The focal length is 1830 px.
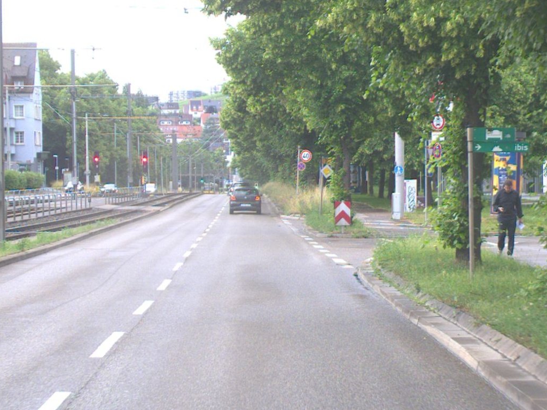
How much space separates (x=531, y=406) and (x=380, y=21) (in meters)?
15.0

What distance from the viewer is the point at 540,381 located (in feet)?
46.5

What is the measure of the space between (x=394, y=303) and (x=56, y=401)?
12.7 metres

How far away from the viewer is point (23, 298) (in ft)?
82.6

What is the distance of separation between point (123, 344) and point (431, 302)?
23.2 ft

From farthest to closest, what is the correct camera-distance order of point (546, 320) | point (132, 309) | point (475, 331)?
point (132, 309) > point (475, 331) > point (546, 320)

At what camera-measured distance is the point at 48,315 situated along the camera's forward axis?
22.0m

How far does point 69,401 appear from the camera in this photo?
13.4 m

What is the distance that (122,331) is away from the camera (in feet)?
64.0

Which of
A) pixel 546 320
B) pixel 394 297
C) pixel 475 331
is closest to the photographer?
pixel 546 320

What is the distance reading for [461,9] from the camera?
26.9 m

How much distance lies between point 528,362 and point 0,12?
27.2 meters

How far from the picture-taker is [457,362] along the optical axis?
16721 mm

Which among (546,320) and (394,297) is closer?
(546,320)

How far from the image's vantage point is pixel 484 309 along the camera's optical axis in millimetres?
21088

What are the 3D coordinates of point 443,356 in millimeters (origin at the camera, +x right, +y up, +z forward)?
(1605, -1424, 17258)

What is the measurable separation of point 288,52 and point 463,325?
40.7 m

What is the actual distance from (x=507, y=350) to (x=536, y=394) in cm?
323

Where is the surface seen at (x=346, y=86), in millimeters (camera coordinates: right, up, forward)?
(2424, 3894, 60384)

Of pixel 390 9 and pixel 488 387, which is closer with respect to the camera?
pixel 488 387

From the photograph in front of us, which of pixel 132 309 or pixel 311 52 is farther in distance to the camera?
pixel 311 52

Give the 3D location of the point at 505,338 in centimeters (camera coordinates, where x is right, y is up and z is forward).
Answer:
(223, -128, 1759)

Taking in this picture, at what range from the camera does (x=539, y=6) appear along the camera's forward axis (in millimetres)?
18463
